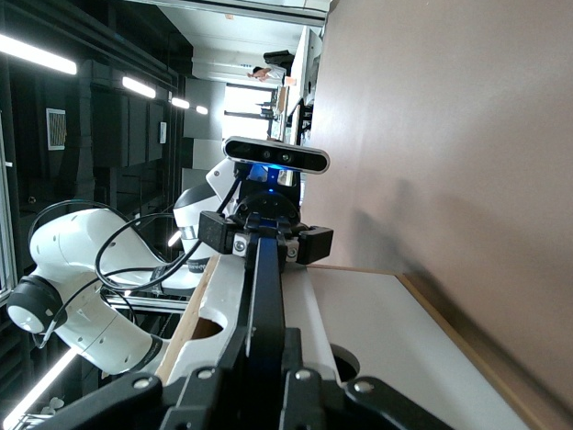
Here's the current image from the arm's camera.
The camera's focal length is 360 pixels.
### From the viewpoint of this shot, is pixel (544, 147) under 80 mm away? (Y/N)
N

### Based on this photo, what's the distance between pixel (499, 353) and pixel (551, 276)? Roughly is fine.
66 mm

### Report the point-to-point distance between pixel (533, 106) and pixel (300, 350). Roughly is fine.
206 mm

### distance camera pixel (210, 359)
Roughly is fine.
174 mm

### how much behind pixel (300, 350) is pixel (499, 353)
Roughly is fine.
87 mm

